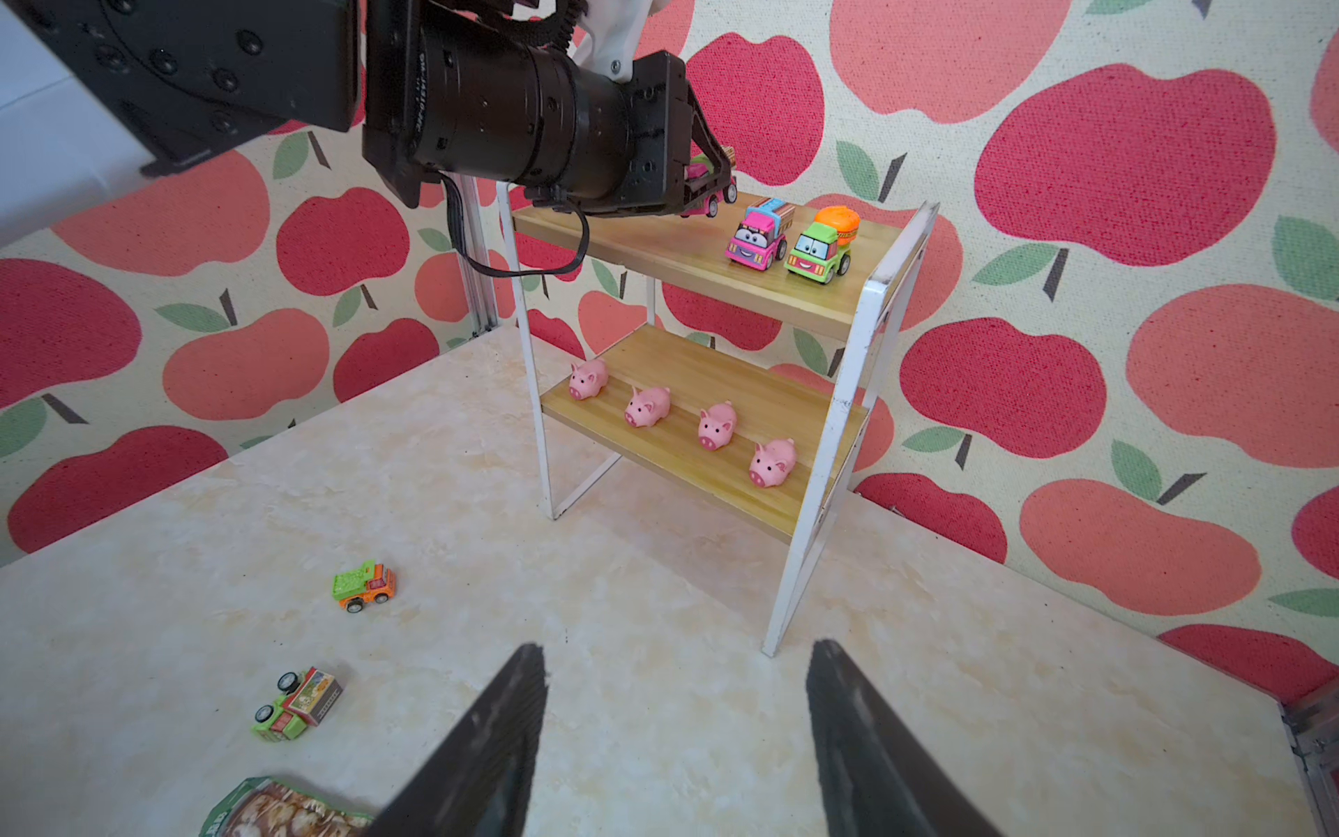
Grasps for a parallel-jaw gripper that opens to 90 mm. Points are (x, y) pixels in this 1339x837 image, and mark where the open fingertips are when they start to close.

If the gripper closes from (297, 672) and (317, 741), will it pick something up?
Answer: Yes

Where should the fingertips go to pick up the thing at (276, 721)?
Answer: [[266, 697], [344, 719]]

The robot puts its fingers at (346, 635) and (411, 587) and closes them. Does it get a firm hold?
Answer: No

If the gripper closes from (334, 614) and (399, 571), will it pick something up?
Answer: Yes

